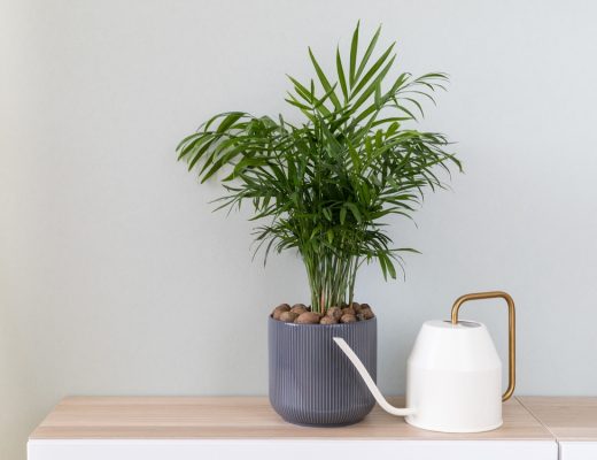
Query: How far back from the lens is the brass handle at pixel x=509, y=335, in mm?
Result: 1414
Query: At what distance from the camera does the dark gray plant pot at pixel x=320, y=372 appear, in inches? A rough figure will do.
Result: 52
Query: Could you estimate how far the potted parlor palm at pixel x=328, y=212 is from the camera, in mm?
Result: 1316
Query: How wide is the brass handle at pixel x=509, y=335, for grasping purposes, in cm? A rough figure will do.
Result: 8
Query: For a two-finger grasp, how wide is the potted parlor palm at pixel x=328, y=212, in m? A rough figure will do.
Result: 0.30
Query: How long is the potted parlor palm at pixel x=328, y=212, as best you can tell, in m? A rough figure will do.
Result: 0.51
